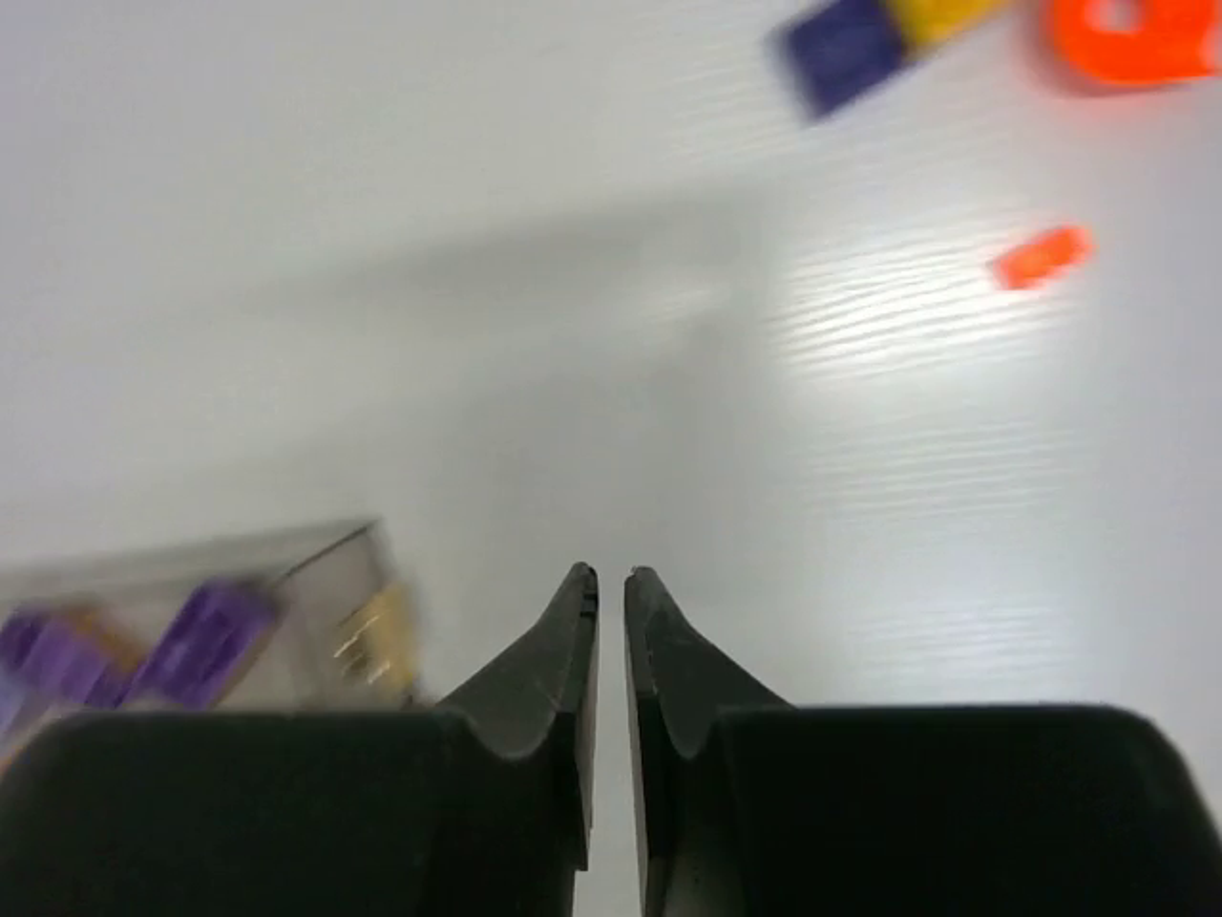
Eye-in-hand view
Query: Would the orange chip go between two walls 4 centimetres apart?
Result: Yes
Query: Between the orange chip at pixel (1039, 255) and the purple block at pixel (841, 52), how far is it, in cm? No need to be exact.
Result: 9 centimetres
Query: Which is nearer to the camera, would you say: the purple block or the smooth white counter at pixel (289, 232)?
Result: The purple block
